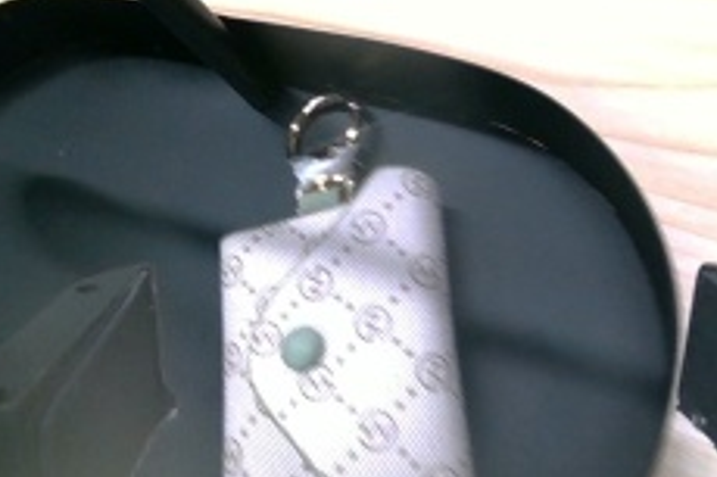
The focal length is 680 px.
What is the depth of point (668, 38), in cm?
18.6
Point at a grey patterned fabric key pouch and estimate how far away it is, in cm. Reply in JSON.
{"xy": [356, 400], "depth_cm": 15.1}
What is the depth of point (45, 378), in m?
0.069
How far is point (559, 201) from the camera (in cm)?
17.8
